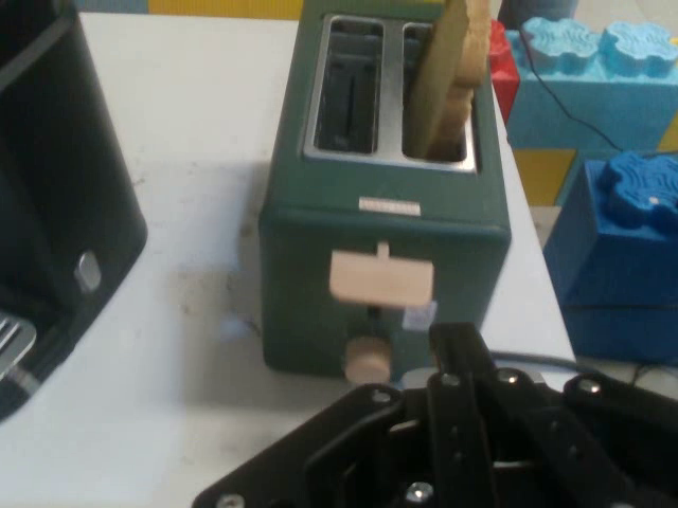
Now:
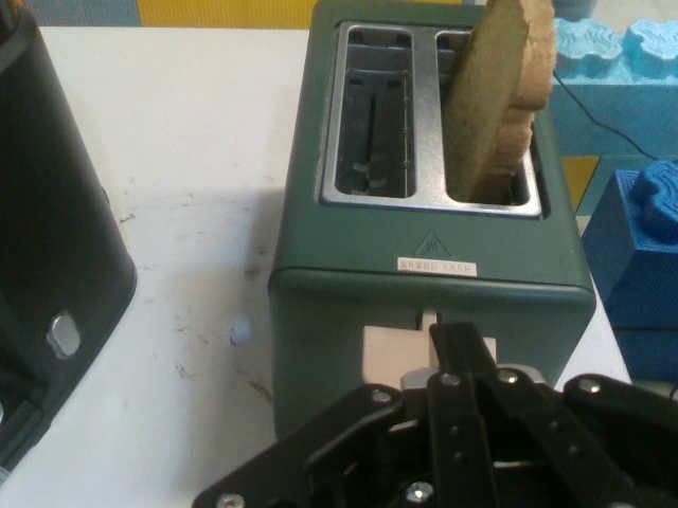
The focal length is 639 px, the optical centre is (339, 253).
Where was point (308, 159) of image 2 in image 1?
[293, 124]
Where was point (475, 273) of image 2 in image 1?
[419, 213]
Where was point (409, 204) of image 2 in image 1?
[371, 160]
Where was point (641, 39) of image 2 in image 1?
[615, 39]
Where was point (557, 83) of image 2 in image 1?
[535, 78]
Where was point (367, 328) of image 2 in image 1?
[334, 253]
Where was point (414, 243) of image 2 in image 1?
[373, 190]
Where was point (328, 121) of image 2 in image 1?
[311, 95]
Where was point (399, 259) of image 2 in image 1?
[361, 201]
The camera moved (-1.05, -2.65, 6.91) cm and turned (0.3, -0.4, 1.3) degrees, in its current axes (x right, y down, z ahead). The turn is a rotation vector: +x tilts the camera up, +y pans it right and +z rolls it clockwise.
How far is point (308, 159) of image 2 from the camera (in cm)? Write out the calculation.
Match in image 1: (293, 124)
Lens distortion: small
Without the rotation = (293, 124) rotated by (-0.3, 0.4, -1.3) degrees = (295, 129)
Disparity in y = 129 - 159 = -30 px
Pixels from centre = 129 - 253 = -124 px
Depth = (focal length × move down - pixels from centre × move ahead) / disparity = (639 × (-2.65) - (-124) × 6.91) / (-30) = (-1693.35 - (-856.84)) / (-30) = -836.51 / (-30) = 27.9 cm
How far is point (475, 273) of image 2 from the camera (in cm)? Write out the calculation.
Match in image 1: (419, 213)
Lens distortion: small
Without the rotation = (419, 213) rotated by (-0.3, 0.4, -1.3) degrees = (423, 214)
Disparity in y = 214 - 273 = -59 px
Pixels from centre = 214 - 253 = -39 px
Depth = (focal length × move down - pixels from centre × move ahead) / disparity = (639 × (-2.65) - (-39) × 6.91) / (-59) = (-1693.35 - (-269.49)) / (-59) = -1423.86 / (-59) = 24.1 cm
